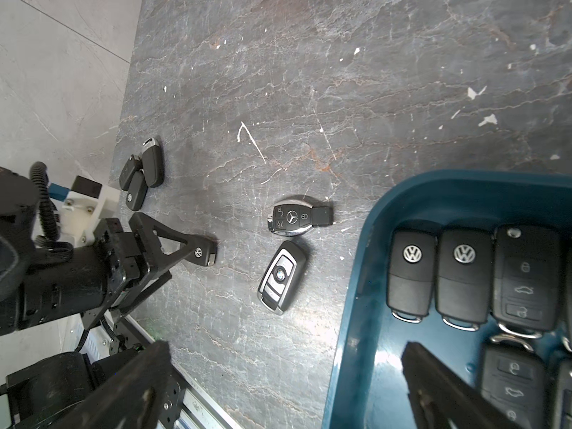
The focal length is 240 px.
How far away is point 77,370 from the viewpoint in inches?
12.12

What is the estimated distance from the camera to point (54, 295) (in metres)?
0.20

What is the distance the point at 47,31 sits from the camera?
443 mm

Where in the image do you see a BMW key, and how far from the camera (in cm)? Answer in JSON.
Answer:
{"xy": [282, 276], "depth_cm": 24.9}

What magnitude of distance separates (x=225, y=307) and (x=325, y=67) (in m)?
0.29

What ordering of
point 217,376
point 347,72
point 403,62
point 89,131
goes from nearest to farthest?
1. point 403,62
2. point 347,72
3. point 217,376
4. point 89,131

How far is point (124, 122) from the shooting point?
0.49 meters

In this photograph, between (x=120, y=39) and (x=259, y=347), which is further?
(x=120, y=39)

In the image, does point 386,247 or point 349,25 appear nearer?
point 386,247

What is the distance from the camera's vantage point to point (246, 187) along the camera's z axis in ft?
1.00

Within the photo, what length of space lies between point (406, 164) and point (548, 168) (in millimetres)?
89

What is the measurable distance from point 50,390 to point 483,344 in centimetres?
44.0

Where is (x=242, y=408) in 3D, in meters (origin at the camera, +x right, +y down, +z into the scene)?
(-0.052, 0.217, 0.288)

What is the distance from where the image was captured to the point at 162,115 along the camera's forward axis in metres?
0.42

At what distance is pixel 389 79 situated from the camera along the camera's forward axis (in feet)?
0.73

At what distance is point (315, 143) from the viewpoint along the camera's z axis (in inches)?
10.15

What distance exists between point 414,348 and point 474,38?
228mm

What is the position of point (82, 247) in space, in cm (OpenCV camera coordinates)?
(-19.6, 3.0, 23.6)
